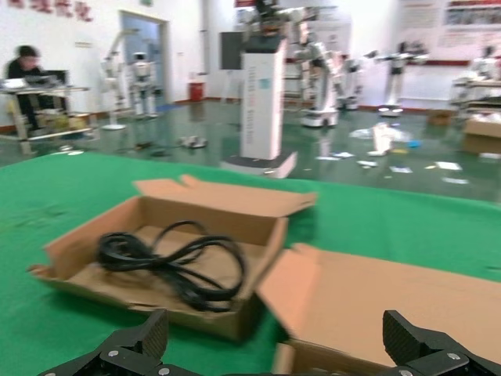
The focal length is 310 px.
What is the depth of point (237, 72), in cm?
681.7
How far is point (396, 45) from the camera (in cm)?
597.9
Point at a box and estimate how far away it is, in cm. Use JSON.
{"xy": [247, 215], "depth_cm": 45.9}
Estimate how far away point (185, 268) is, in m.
0.378
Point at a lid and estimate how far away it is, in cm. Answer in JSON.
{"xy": [230, 197], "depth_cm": 59.5}
